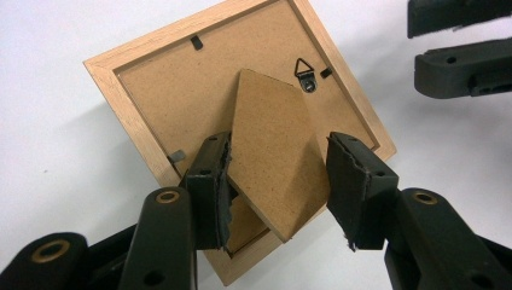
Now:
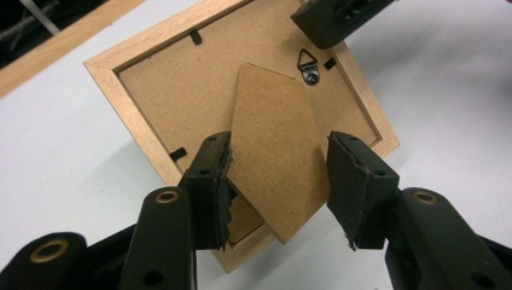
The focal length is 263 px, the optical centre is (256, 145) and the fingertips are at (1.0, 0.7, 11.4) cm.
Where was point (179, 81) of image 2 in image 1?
[179, 84]
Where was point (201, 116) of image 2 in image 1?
[200, 119]
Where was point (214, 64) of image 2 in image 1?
[214, 69]
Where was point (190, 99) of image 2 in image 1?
[189, 102]
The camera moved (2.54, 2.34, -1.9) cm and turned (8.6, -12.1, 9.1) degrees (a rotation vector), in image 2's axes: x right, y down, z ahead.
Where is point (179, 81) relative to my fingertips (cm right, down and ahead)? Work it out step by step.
Same point in image 1: (179, 84)
Lens distortion: small
Without the rotation = (179, 84) rotated by (-8.6, 12.1, -9.1) degrees = (232, 134)
Shift in x = 232 - 179 = 53 px
Pixels from centre = 232 - 256 = -24 px
Depth = (focal length * move right - pixels from centre * move ahead) / shift = (263 * 2.54 - (-24) * (-1.9)) / 53 = (668.02 - 45.6) / 53 = 622.42 / 53 = 11.7 cm
Right of the camera = (x - centre x) * depth / focal length = (179 - 256) * 11.7 / 263 = -3.4 cm
Down from the camera = (y - centre y) * depth / focal length = (81 - 145) * 11.7 / 263 = -2.8 cm
From the fingertips = (right, down, depth) - fingertips = (-3.4, -2.8, 11.7) - (1.0, 0.7, 11.4) = (-4.4, -3.5, 0.3) cm
If I closed now, would that point be between the fingertips? no
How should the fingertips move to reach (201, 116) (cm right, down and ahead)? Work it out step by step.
Same point in image 1: (200, 119)
Lens distortion: small
Without the rotation = (200, 119) rotated by (-8.6, 12.1, -9.1) degrees = (256, 163)
Shift in x = 256 - 201 = 55 px
Pixels from centre = 256 - 256 = 0 px
Depth = (focal length * move right - pixels from centre * move ahead) / shift = (263 * 2.54 - 0 * (-1.9)) / 55 = (668.02 - 0) / 55 = 668.02 / 55 = 12.1 cm
Right of the camera = (x - centre x) * depth / focal length = (201 - 256) * 12.1 / 263 = -2.5 cm
Down from the camera = (y - centre y) * depth / focal length = (116 - 145) * 12.1 / 263 = -1.3 cm
From the fingertips = (right, down, depth) - fingertips = (-2.5, -1.3, 12.1) - (1.0, 0.7, 11.4) = (-3.5, -2.0, 0.7) cm
If I closed now, would that point be between the fingertips? maybe
